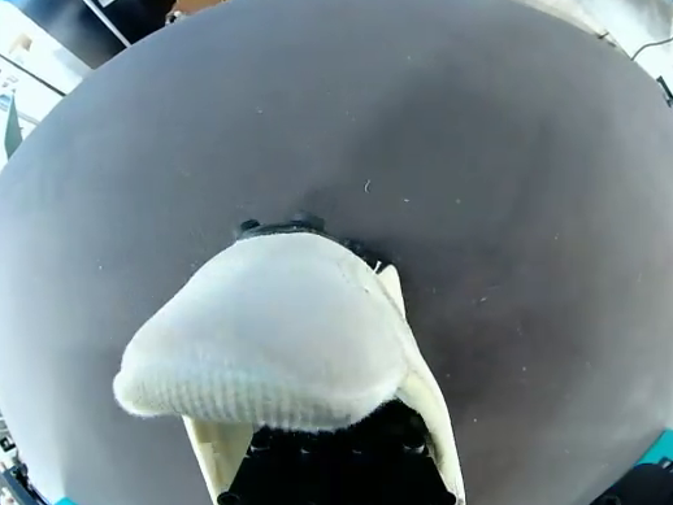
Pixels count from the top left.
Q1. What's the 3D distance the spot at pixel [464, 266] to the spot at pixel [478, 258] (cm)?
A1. About 1.1 centimetres.

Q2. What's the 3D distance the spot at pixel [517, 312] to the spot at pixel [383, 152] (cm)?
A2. About 12.7 centimetres.

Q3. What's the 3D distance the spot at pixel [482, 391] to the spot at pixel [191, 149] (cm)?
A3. About 24.3 centimetres.

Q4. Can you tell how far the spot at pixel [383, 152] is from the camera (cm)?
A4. About 15.0 centimetres.

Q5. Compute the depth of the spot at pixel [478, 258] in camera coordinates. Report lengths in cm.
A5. About 14.3 centimetres.

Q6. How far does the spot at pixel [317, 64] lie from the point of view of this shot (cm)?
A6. About 15.7 centimetres.

